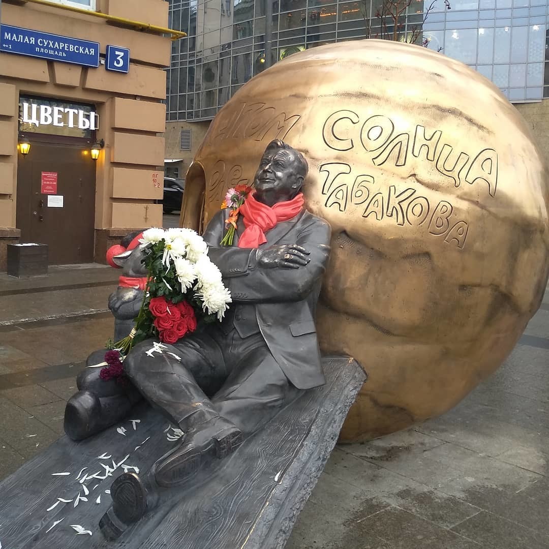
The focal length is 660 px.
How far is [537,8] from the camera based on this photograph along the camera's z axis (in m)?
29.1

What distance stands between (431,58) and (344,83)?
0.64 m

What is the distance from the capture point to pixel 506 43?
98.3ft

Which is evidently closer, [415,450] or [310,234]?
[310,234]

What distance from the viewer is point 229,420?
301 cm

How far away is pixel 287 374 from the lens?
3221 millimetres

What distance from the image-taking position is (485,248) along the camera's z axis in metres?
3.60

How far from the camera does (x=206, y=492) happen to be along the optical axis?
9.15ft

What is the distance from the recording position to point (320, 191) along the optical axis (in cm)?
348

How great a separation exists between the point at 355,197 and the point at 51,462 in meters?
2.05

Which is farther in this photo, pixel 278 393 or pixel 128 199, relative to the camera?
pixel 128 199

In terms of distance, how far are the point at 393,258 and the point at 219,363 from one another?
3.45ft

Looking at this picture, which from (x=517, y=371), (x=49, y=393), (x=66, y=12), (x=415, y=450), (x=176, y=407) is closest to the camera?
(x=176, y=407)

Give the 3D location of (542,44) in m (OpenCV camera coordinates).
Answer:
(11.78, -10.10, 29.23)

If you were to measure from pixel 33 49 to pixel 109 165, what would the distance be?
8.49 feet

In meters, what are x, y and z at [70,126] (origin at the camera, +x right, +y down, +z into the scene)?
(-4.02, -2.92, 13.09)

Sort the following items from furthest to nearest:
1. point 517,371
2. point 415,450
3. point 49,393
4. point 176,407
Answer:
point 517,371
point 49,393
point 415,450
point 176,407

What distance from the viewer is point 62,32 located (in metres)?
12.2

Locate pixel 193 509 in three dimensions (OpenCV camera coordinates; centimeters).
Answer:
(-33, 97, 273)

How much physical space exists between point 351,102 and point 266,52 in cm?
826

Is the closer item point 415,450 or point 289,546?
point 289,546

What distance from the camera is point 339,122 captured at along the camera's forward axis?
354cm

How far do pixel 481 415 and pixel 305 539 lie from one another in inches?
96.0
